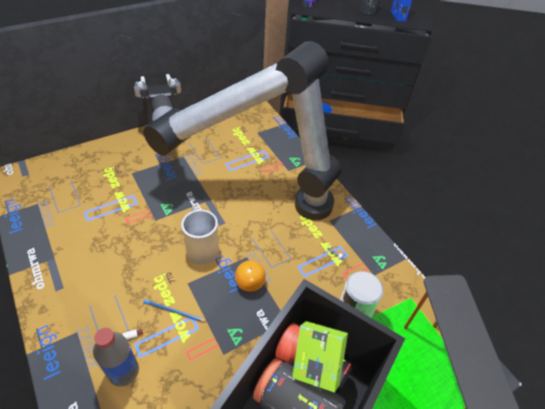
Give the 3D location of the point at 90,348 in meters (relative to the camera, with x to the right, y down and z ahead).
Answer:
(-0.357, 0.282, 0.859)

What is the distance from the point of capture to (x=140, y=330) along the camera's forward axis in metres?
0.88

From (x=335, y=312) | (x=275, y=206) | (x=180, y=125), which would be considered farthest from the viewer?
(x=275, y=206)

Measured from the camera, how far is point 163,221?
1.07m

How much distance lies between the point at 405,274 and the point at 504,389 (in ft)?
1.18

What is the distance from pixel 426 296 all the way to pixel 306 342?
26.6cm

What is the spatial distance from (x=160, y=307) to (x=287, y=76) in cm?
54.3

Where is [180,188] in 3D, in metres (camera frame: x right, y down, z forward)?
(-0.243, -0.042, 1.147)

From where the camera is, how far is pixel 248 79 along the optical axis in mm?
894

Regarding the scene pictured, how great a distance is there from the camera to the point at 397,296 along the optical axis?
968mm

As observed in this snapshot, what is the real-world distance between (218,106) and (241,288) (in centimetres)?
39.2

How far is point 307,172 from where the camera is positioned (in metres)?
1.00

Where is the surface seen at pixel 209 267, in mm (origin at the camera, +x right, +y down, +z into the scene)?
(-143, 145, 993)

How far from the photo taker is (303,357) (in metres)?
0.69

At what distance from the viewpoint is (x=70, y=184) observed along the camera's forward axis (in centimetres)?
113.7

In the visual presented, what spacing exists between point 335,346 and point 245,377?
0.15 m

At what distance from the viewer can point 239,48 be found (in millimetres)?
1288

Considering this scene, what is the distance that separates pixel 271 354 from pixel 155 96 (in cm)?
67.4

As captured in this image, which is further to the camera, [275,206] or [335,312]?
[275,206]

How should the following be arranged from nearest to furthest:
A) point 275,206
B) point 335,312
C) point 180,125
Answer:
point 335,312
point 180,125
point 275,206

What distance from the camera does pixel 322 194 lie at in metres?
1.02

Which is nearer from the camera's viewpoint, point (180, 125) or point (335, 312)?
point (335, 312)
